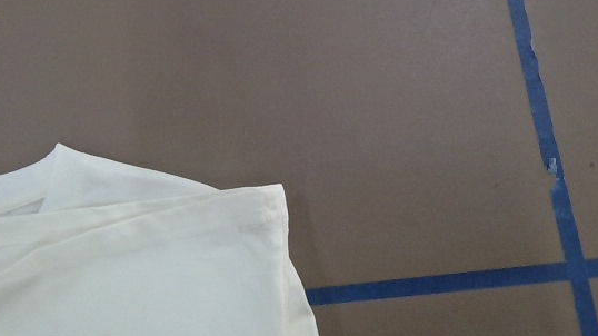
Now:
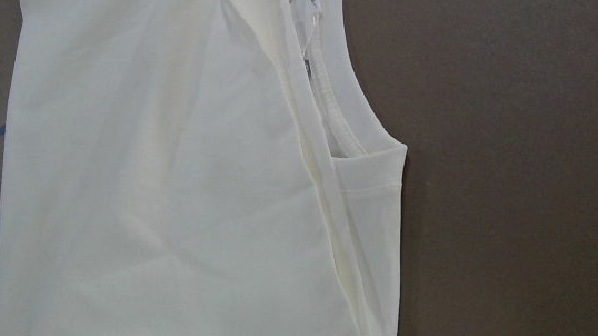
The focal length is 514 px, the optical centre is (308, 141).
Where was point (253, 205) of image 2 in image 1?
out of view
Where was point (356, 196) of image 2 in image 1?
out of view
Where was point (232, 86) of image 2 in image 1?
out of view
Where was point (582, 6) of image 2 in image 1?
out of view
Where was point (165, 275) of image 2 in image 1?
out of view
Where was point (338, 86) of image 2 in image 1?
out of view
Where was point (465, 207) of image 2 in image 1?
out of view
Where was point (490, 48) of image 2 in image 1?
out of view
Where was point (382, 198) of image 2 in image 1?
out of view
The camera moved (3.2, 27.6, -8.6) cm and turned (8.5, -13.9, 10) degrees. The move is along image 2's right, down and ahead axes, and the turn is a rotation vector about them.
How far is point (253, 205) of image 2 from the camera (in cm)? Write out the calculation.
Same point in image 1: out of view, so can't triangulate
Depth ~ 33.1 cm
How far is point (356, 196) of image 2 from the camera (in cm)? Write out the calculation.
Same point in image 1: out of view, so can't triangulate
Depth ~ 30.1 cm
